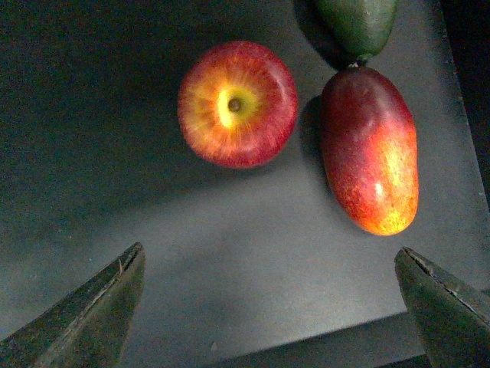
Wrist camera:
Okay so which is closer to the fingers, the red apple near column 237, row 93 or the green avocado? The red apple is the nearer one.
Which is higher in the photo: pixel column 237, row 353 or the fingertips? In the photo, the fingertips appear higher than pixel column 237, row 353.
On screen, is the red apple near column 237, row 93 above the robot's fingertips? Yes.
